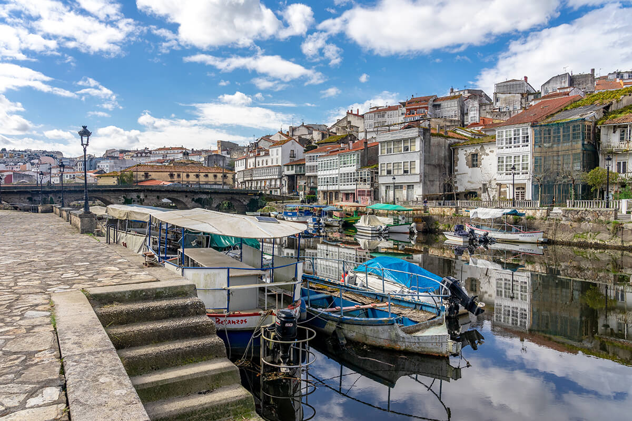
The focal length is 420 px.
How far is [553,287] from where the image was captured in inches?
804

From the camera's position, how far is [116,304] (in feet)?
21.4

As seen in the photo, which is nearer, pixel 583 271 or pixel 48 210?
pixel 583 271

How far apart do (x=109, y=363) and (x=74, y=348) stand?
1.90ft

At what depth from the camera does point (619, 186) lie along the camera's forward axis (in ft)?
128

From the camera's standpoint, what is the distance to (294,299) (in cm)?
1176

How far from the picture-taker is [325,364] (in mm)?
11734

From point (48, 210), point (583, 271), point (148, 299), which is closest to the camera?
point (148, 299)

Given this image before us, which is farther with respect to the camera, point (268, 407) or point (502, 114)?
point (502, 114)

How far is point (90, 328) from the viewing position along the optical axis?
5.32 metres

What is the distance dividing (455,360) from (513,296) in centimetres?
851

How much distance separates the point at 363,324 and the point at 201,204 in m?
58.5

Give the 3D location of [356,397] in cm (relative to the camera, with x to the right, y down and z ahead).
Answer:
(95, 440, 995)

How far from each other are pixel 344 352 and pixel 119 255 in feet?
22.8

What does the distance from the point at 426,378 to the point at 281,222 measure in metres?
5.56

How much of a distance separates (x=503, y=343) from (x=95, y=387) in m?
12.4

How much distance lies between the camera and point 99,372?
167 inches

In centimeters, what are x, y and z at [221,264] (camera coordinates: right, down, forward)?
(-250, 143, 1118)

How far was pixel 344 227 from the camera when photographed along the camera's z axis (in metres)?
52.5

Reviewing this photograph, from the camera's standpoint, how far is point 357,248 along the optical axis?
34875 mm

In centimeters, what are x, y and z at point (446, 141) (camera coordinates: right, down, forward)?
(1697, -902, 5500)

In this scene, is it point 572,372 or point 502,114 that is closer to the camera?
point 572,372

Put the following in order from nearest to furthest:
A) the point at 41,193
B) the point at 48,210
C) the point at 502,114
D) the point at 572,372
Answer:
1. the point at 572,372
2. the point at 48,210
3. the point at 41,193
4. the point at 502,114
